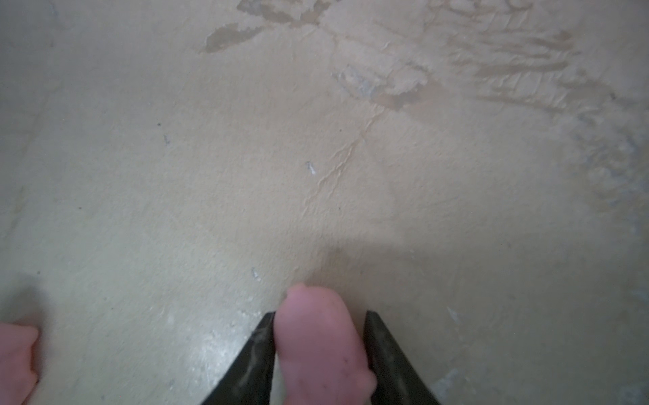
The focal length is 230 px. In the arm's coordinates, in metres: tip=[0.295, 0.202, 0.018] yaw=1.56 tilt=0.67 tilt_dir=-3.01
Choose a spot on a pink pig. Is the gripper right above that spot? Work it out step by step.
Pink pig: at (316, 343)
Spot straight below the gripper: (318, 329)
Error right in the image ~ 0.001 m
Error up in the image ~ 0.001 m
Image right, in the arm's axes = (cos(yaw), sin(yaw)) = (cos(1.56), sin(1.56)) = (0.011, 1.000)
Image up, in the arm's axes = (-sin(yaw), cos(yaw)) = (-1.000, 0.011)
Move = error right * image right + error up * image up = 0.001 * (0.011, 1.000) + 0.001 * (-1.000, 0.011) = (-0.001, 0.001) m
Target = tip + move = (0.295, 0.202) + (-0.001, 0.001) = (0.294, 0.203) m
Length of the move = sqrt((-0.001)**2 + 0.001**2) = 0.001 m
Lined up (within 0.02 m)? 0.001 < 0.02, so yes
